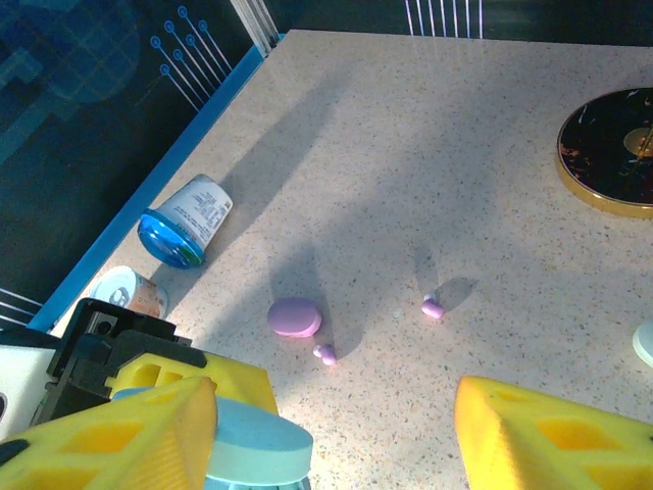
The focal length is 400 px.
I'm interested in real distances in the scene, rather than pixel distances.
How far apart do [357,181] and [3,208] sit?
0.50 meters

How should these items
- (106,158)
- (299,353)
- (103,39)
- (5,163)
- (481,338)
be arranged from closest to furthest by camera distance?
1. (481,338)
2. (299,353)
3. (5,163)
4. (103,39)
5. (106,158)

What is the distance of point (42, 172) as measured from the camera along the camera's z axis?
57.8 centimetres

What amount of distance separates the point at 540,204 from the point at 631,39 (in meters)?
0.25

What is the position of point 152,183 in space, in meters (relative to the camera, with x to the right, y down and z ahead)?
(-0.306, -0.115, 0.694)

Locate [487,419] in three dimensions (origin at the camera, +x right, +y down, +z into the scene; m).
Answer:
(0.030, 0.032, 0.075)

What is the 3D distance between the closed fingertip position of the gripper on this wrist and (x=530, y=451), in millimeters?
44

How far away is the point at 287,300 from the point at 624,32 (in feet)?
1.66

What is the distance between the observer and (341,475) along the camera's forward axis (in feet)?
1.19

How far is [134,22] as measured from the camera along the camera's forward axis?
609 mm

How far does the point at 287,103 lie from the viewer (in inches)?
25.81

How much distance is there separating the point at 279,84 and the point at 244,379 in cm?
64.0

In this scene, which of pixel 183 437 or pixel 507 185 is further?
pixel 507 185

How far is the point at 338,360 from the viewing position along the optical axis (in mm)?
415

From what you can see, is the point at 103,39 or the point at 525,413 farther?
the point at 103,39

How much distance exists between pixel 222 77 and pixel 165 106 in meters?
0.14

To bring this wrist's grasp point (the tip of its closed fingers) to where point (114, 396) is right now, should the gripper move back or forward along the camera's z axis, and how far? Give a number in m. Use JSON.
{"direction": "forward", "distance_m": 0.049}

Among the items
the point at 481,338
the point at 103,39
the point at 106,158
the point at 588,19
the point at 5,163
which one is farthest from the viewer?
the point at 106,158

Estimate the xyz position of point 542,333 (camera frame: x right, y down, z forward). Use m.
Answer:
(0.195, 0.076, 0.360)

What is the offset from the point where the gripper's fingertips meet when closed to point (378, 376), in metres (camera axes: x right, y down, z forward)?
(0.048, 0.090, 0.300)

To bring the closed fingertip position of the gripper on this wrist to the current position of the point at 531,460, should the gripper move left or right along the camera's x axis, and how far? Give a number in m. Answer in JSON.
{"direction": "right", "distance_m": 0.029}

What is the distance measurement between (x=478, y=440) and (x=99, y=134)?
70.5 centimetres

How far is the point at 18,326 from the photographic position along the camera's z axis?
0.62m

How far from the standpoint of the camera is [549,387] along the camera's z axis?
1.110 ft

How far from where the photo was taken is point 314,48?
0.70m

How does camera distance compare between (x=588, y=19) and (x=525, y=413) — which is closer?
(x=525, y=413)

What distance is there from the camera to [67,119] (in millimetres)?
582
